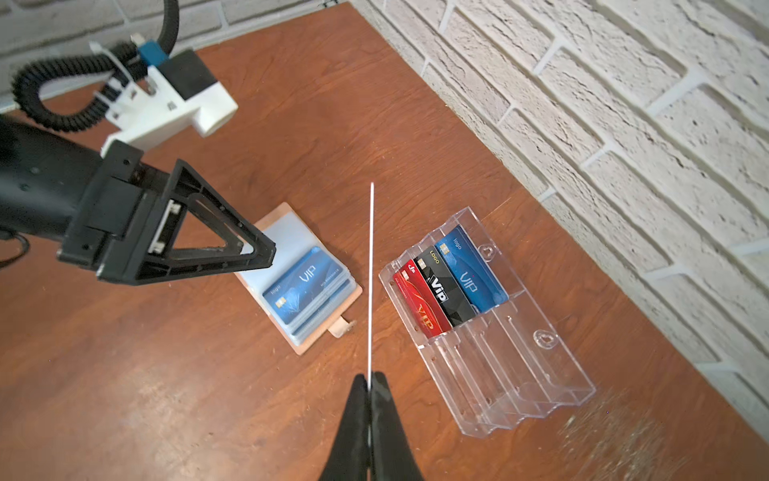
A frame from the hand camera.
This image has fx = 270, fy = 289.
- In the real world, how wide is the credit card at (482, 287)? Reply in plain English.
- The credit card at (482, 287): about 3.6 centimeters.
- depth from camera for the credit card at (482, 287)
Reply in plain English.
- Approximately 29.4 centimeters.
